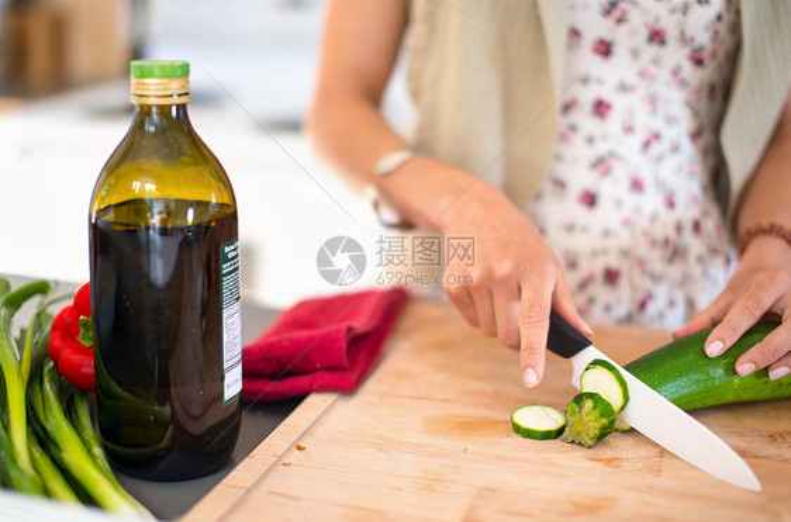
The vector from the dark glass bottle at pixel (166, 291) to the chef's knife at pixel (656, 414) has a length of 379mm.
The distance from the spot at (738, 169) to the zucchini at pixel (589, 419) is 384mm.
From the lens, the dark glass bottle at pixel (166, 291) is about 852mm away.
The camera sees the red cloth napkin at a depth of 1072mm.
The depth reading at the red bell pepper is 950mm.
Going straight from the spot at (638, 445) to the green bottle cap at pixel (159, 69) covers 456mm.
